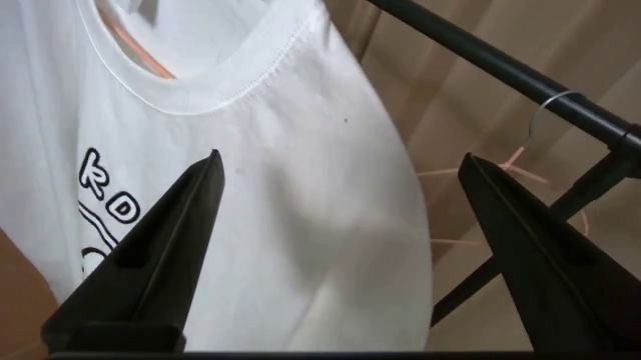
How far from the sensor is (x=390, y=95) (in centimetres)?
65.9

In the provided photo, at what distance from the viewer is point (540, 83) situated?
273mm
